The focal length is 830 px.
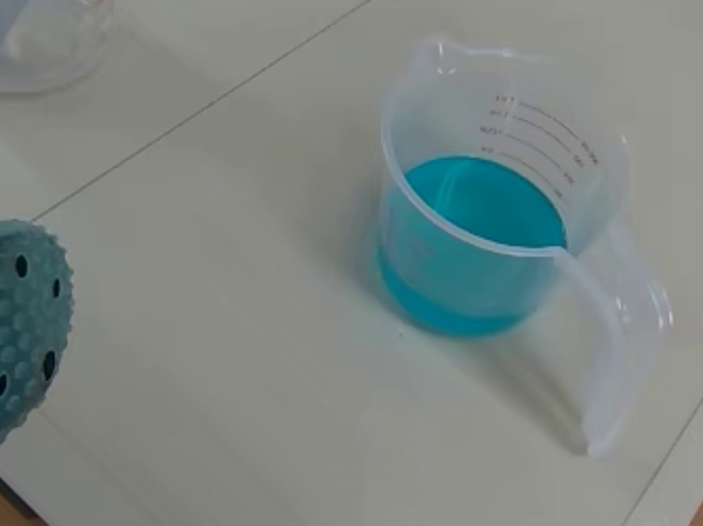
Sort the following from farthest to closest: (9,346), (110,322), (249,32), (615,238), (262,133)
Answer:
(249,32), (262,133), (110,322), (615,238), (9,346)

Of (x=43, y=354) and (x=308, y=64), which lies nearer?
(x=43, y=354)

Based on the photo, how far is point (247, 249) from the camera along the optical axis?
0.357m

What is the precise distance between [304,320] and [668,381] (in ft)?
0.523

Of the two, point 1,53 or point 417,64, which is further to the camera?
point 1,53

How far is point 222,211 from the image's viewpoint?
0.365 m

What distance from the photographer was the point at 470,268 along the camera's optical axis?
286 mm

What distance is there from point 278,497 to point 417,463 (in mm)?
53

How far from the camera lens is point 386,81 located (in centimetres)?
41.6

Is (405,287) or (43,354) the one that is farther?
(405,287)

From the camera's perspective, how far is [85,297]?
0.338 m

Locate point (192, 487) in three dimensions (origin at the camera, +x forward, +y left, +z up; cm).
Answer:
(30.6, 5.5, -7.9)

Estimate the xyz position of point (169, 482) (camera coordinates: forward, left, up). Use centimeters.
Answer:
(30.5, 6.3, -7.7)

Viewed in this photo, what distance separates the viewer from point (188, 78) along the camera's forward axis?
400 mm

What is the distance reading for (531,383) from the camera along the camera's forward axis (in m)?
0.339

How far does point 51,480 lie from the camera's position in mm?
302

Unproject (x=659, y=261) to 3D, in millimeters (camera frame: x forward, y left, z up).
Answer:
(379, -148, 0)

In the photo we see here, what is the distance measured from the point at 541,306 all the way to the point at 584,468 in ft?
0.233

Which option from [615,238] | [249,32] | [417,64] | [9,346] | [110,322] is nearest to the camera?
[9,346]

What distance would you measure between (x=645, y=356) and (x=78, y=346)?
21.2 cm

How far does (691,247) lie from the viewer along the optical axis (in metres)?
0.386

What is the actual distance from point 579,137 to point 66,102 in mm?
226

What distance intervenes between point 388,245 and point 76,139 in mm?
150
